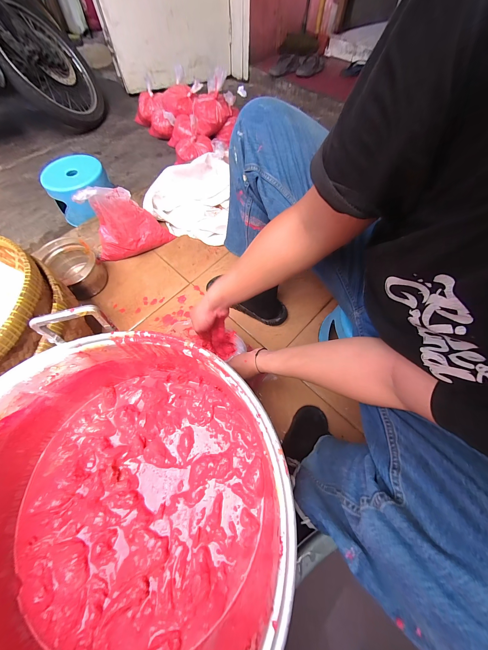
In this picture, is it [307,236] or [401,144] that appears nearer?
[401,144]

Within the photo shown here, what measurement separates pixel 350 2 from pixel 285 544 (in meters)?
2.67

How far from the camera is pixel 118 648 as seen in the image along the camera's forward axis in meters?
0.35

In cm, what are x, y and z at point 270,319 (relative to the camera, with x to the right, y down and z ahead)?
(8.1, -1.8, 69.7)

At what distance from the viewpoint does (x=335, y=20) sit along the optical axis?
1.48m

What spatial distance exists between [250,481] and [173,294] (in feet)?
1.85

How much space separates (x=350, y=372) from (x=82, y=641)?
573 millimetres

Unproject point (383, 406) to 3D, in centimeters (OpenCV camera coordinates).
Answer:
(17.8, 10.4, 29.6)

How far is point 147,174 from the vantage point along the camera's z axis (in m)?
1.05

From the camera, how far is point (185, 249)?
2.739 feet

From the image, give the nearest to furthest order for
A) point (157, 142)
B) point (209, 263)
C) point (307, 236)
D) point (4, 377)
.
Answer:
point (307, 236), point (4, 377), point (209, 263), point (157, 142)

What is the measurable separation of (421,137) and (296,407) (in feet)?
1.91

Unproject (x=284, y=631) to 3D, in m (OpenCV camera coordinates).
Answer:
(0.042, 0.321, 0.244)

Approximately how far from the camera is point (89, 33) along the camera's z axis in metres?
1.58

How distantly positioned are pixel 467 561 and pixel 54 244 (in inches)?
40.24

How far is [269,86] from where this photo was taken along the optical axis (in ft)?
4.67

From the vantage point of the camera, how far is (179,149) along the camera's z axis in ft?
3.31

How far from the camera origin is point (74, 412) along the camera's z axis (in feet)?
1.68

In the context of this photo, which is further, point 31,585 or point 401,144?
point 31,585

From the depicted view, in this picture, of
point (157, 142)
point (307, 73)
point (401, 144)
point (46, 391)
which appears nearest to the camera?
point (401, 144)

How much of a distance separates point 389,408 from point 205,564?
1.336 feet

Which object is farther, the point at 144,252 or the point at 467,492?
the point at 144,252

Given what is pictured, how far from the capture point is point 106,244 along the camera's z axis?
75.7 centimetres
